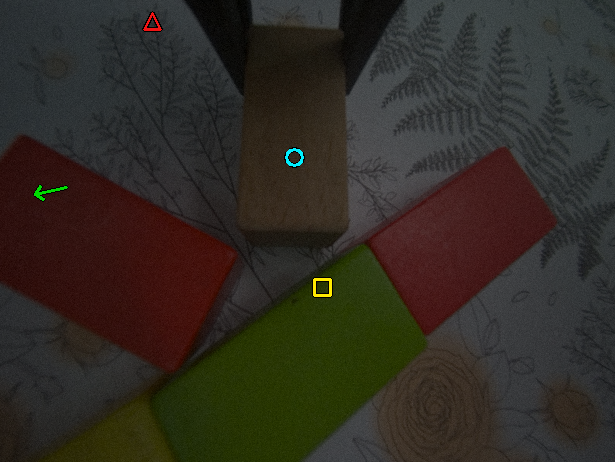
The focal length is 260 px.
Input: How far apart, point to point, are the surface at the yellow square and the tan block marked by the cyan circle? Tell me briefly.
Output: roughly 1.2 in
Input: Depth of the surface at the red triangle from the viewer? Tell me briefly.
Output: Close to 3.9 in.
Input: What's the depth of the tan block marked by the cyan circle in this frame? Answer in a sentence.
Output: I'd estimate 2.6 in.
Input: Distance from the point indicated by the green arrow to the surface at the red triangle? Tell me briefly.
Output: Close to 3.2 in.
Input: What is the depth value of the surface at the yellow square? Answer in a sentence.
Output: It's about 2.4 in away.
